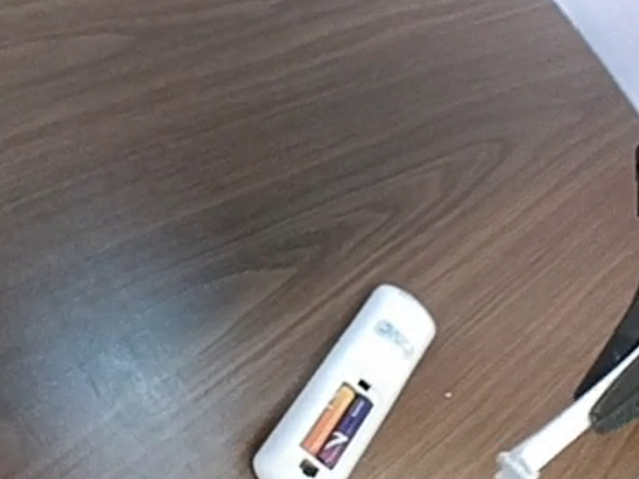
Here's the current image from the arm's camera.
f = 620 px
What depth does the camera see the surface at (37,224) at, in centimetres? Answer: 31.0
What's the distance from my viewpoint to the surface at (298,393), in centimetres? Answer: 33.1
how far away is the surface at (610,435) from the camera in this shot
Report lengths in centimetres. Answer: 40.5
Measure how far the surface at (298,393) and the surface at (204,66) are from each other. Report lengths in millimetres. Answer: 218
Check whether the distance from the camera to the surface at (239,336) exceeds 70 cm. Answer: Nope
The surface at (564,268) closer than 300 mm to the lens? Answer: Nope
